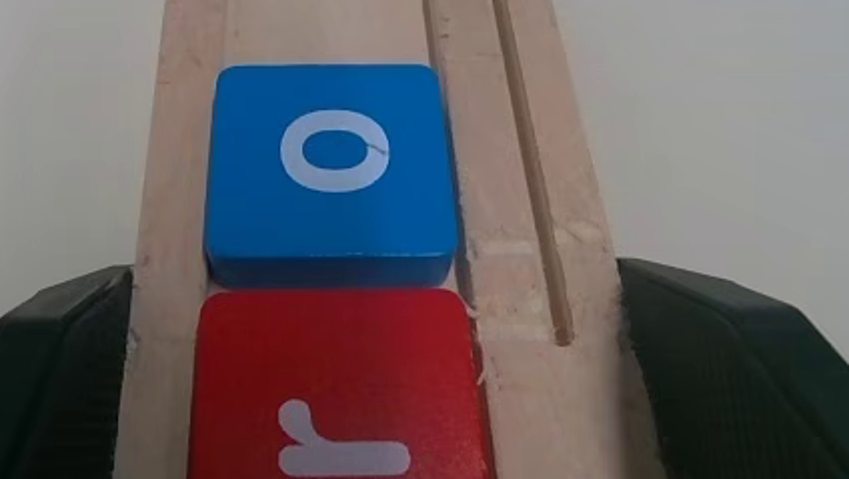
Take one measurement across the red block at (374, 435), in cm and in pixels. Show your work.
Actual size ≈ 3.2 cm
Opposite edges: (191, 438), (485, 434)
Size in pixels = sqrt((485 - 191)^2 + (438 - 434)^2) = 294 px
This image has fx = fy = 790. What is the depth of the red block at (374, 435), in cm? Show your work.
Distance = focal length * actual size / size in pixels = 790 * 3.2 / 294 = 8.6 cm
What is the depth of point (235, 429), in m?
0.084
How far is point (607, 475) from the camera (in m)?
0.084
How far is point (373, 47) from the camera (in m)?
0.120
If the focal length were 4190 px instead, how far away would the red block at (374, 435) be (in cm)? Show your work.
Distance = focal length * actual size / size in pixels = 4190 * 3.2 / 294 = 45.6 cm
